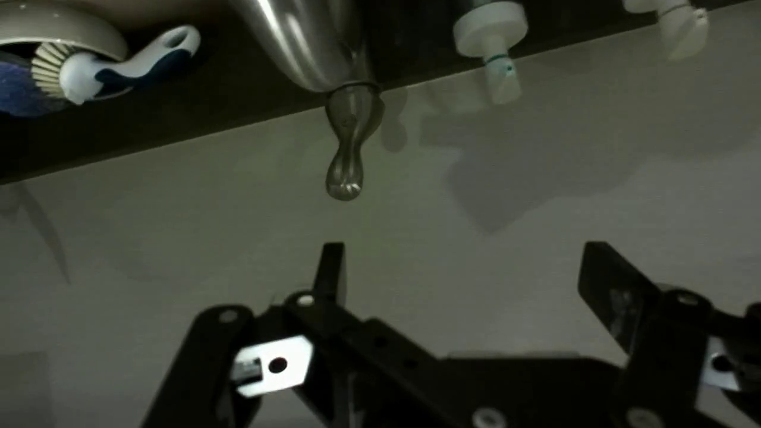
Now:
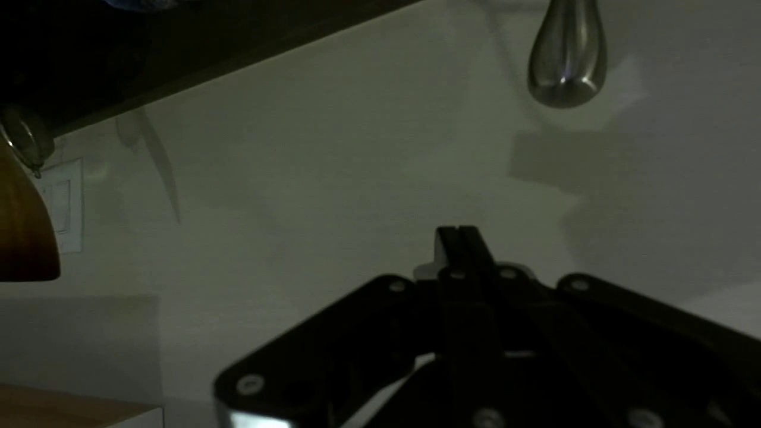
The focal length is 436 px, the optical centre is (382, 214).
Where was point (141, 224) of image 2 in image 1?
[24, 287]
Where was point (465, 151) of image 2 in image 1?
[307, 221]
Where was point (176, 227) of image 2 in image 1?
[65, 287]
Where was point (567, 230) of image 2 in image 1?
[371, 270]
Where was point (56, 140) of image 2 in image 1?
out of view
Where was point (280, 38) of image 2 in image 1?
[162, 133]
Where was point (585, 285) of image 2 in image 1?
on the gripper
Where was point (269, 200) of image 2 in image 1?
[157, 260]
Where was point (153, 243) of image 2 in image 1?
[39, 303]
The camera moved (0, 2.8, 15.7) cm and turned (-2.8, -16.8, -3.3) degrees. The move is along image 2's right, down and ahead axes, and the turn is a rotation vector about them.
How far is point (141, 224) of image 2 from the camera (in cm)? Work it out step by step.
In image 1: (24, 287)
Lens distortion: small
Without the rotation = (24, 287) rotated by (2.8, 16.8, 3.3) degrees = (200, 241)
Parallax in x = 200 - 141 = 59 px
Pixels from centre = 200 - 382 = -182 px
Depth = (focal length * move right - pixels from centre * move ahead) / parallax = (436 * 0 - (-182) * 15.7) / 59 = (0 - (-2857.4)) / 59 = 2857.4 / 59 = 48.4 cm
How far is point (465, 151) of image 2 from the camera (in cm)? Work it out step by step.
In image 1: (307, 221)
Lens distortion: small
Without the rotation = (307, 221) rotated by (2.8, 16.8, 3.3) degrees = (436, 199)
Parallax in y = 199 - 151 = 48 px
Pixels from centre = 199 - 214 = -15 px
Depth = (focal length * move down - pixels from centre * move ahead) / parallax = (436 * 2.8 - (-15) * 15.7) / 48 = (1220.8 - (-235.5)) / 48 = 1456.3 / 48 = 30.3 cm
